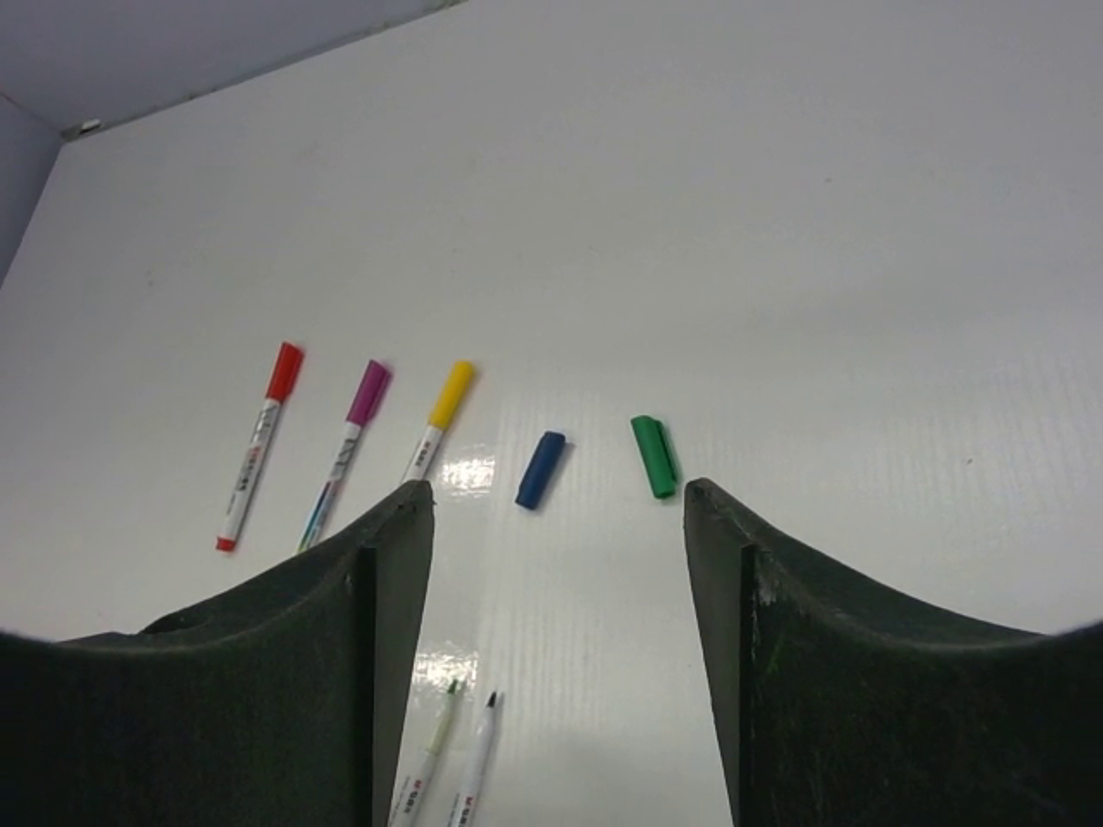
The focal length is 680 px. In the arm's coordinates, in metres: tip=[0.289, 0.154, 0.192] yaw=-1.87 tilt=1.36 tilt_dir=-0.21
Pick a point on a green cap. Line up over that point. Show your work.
Green cap: pixel (648, 431)
Spot straight below the gripper: (723, 617)
Error right in the image ≈ -0.025 m
Error up in the image ≈ 0.089 m
Image right, in the arm's axes = (cos(yaw), sin(yaw)) = (cos(-1.87), sin(-1.87)) = (-0.295, -0.956)
Image up, in the arm's axes = (-sin(yaw), cos(yaw)) = (0.956, -0.295)
Move = error right × image right + error up × image up = -0.025 × (-0.295, -0.956) + 0.089 × (0.956, -0.295) = (0.092, -0.002) m
New position = tip + move = (0.289, 0.154) + (0.092, -0.002) = (0.381, 0.152) m
Length of the move = √(0.092² + (-0.002)²) = 0.092 m
Lined up before moving (within 0.02 m)? 0.092 ≥ 0.02, so no
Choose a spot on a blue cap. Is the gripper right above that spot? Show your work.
Blue cap: pixel (548, 448)
Spot straight below the gripper: (723, 617)
Error right in the image ≈ -0.079 m
Error up in the image ≈ 0.089 m
Image right, in the arm's axes = (cos(yaw), sin(yaw)) = (cos(-1.87), sin(-1.87)) = (-0.295, -0.956)
Image up, in the arm's axes = (-sin(yaw), cos(yaw)) = (0.956, -0.295)
Move = error right × image right + error up × image up = -0.079 × (-0.295, -0.956) + 0.089 × (0.956, -0.295) = (0.108, 0.049) m
New position = tip + move = (0.289, 0.154) + (0.108, 0.049) = (0.397, 0.203) m
Length of the move = √(0.108² + 0.049²) = 0.119 m
Lined up (within 0.02 m)? 0.119 ≥ 0.02, so no
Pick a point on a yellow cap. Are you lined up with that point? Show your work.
Yellow cap: pixel (461, 374)
Spot straight below the gripper: (723, 617)
Error right in the image ≈ -0.133 m
Error up in the image ≈ 0.144 m
Image right, in the arm's axes = (cos(yaw), sin(yaw)) = (cos(-1.87), sin(-1.87)) = (-0.295, -0.956)
Image up, in the arm's axes = (-sin(yaw), cos(yaw)) = (0.956, -0.295)
Move = error right × image right + error up × image up = -0.133 × (-0.295, -0.956) + 0.144 × (0.956, -0.295) = (0.177, 0.085) m
New position = tip + move = (0.289, 0.154) + (0.177, 0.085) = (0.466, 0.239) m
Length of the move = √(0.177² + 0.085²) = 0.196 m
Lined up (within 0.02 m)? 0.196 ≥ 0.02, so no
